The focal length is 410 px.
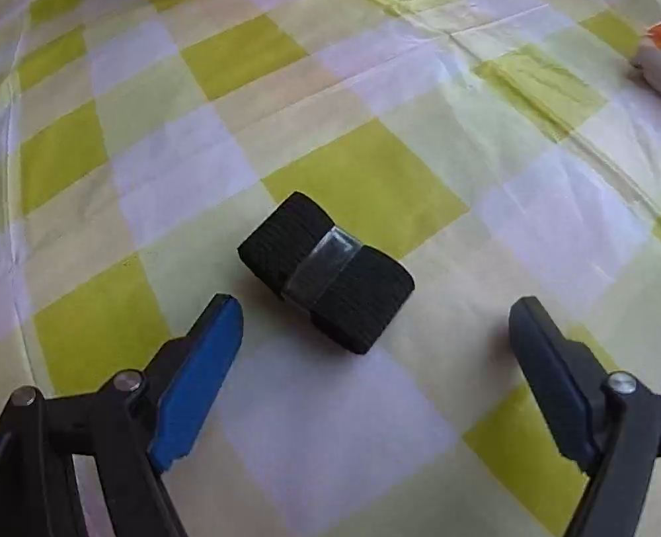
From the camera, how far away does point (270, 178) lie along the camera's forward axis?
0.148 meters

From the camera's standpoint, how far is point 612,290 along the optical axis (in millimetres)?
118

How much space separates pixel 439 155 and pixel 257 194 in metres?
0.070

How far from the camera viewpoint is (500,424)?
0.106 meters

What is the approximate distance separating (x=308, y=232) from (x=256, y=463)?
7.0 cm

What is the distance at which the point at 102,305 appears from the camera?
5.14 inches

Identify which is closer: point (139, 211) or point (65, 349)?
point (65, 349)

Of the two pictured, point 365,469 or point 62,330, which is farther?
point 62,330

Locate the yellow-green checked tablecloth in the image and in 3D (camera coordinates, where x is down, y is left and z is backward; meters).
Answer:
(504, 173), at (-0.035, -0.066, -0.141)

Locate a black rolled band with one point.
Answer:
[328,282]

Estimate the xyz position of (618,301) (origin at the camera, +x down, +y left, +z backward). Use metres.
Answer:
(0.017, -0.098, -0.116)

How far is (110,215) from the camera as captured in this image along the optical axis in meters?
0.146

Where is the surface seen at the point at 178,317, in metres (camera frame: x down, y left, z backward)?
(0.017, 0.050, -0.128)

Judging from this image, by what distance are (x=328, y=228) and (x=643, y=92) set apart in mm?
193

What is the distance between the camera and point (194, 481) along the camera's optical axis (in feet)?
0.346

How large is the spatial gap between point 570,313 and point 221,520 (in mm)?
126

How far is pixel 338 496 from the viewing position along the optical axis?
102mm

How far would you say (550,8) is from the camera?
0.193 meters

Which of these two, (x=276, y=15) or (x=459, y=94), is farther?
(x=276, y=15)
